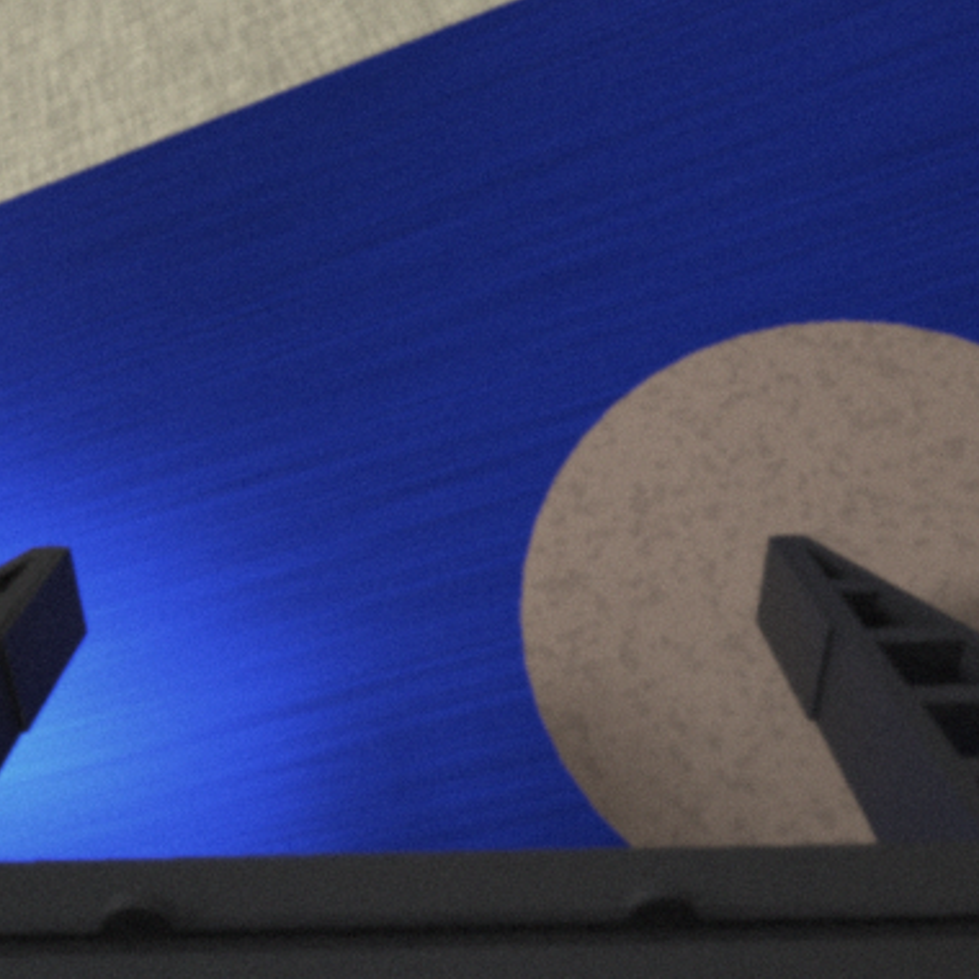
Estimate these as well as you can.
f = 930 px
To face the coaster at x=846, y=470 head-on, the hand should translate 2.4 inches to the right and 0.2 inches up.
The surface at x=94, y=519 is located 3.5 inches from the end effector's fingertips.
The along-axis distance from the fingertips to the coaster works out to 0.8 inches.
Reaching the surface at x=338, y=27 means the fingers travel 0.8 inches to the left, 2.6 inches up and 5.6 inches forward.
